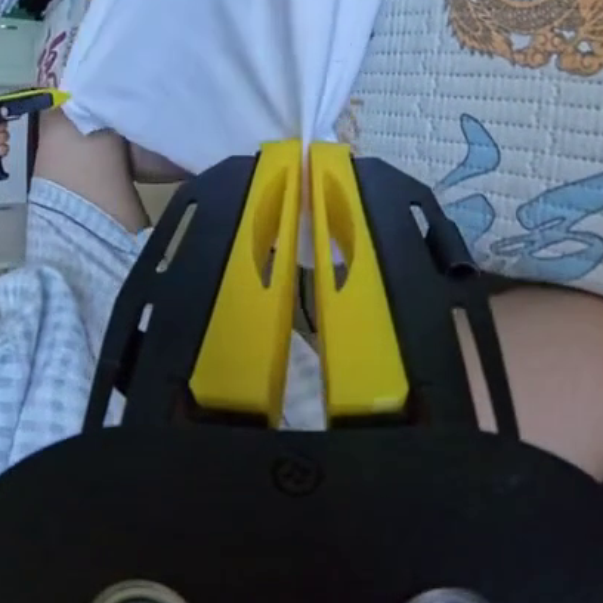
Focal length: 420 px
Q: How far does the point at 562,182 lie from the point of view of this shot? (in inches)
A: Approximately 7.7 inches.
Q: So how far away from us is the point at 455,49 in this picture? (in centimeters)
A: 21.0 centimeters, roughly.
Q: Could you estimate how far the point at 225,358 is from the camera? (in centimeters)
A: Depth: 7.3 centimeters.
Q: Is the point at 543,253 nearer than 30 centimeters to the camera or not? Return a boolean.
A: True
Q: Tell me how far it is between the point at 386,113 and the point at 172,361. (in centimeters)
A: Just about 24.5 centimeters.
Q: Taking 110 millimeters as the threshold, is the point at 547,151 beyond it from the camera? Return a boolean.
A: True
